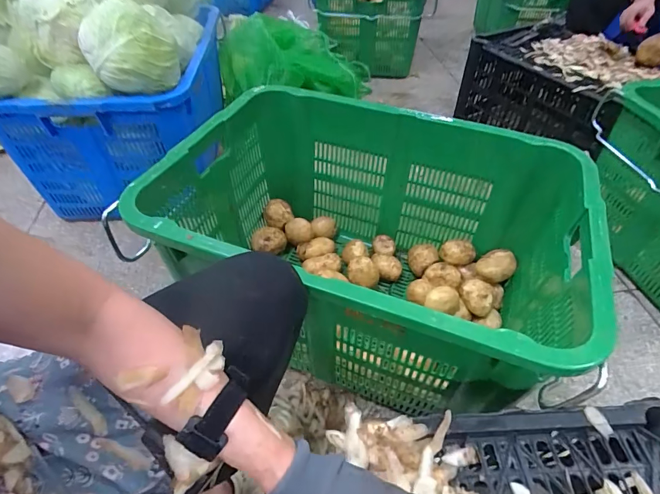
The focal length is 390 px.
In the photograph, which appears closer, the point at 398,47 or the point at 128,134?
the point at 128,134

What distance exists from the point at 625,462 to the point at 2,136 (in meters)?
1.232

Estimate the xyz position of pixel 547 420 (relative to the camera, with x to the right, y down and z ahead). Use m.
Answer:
(0.239, 0.191, 0.430)

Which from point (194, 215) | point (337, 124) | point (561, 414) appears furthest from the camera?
point (337, 124)

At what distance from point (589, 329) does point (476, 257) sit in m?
0.468

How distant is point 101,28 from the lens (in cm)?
73.4

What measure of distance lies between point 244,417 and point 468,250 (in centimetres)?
69.5

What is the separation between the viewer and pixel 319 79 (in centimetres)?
164.3

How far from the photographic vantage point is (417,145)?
0.874 m

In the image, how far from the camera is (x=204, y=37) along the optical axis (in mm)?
1061

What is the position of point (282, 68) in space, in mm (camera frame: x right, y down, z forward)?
(-182, -692, 1513)

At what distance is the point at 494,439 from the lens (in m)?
0.431

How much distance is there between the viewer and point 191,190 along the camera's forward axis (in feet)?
2.483

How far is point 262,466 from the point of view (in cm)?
31.0

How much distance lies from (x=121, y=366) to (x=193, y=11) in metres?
1.210

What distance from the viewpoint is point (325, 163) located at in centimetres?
96.8

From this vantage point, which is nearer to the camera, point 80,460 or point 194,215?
point 80,460

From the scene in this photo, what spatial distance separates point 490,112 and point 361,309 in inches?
58.70

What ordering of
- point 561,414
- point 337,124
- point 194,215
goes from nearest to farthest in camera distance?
point 561,414, point 194,215, point 337,124

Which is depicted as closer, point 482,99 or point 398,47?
point 482,99

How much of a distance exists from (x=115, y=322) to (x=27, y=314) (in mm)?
57

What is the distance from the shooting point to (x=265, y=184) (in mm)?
1020

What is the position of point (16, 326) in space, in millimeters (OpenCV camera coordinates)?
(-219, 56, 274)
